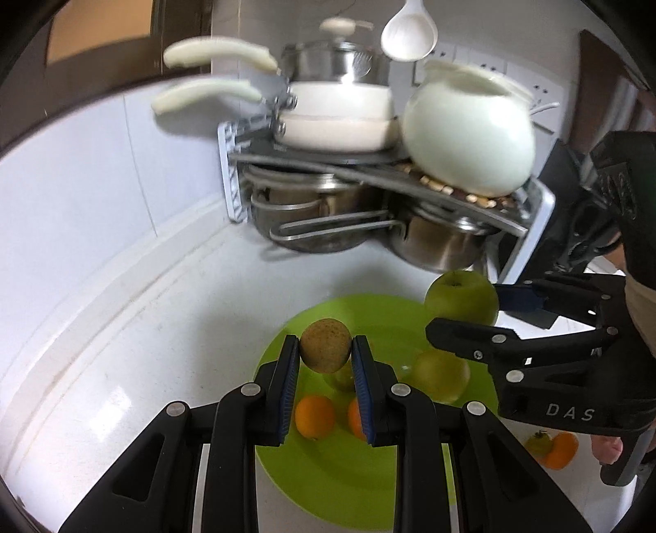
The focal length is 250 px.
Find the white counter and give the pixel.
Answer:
(123, 327)

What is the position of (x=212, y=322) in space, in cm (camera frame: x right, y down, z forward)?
(-12.2, 4.9, 25.2)

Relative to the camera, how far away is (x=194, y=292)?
28.3cm

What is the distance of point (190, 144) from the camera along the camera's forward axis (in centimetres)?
27.2

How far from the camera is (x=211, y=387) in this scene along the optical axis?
198 mm

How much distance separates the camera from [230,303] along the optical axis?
0.274m

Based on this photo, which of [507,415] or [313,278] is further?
[313,278]

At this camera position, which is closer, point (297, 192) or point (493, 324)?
point (493, 324)

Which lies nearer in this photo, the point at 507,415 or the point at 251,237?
the point at 507,415

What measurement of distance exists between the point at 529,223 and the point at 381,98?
0.701 ft

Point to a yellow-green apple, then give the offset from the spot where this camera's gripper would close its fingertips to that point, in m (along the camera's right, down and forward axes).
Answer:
(441, 374), offset (0.090, 0.040, 0.039)

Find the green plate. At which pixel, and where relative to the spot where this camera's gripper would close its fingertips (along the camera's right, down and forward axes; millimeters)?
[328, 484], offset (2, 112, 4)

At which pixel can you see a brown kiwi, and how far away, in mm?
(325,345), 111 mm

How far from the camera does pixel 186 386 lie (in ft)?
0.637

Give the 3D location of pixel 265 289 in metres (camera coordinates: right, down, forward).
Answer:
(-0.070, 0.014, 0.293)

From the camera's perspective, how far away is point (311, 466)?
145 millimetres

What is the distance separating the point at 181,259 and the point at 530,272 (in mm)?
469

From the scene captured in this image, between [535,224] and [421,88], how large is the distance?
173mm

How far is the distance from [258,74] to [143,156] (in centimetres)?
17.8

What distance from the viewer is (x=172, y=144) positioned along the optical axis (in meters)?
0.249

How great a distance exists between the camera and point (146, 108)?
18.7 centimetres

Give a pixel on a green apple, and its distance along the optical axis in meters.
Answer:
[461,297], 0.128 meters
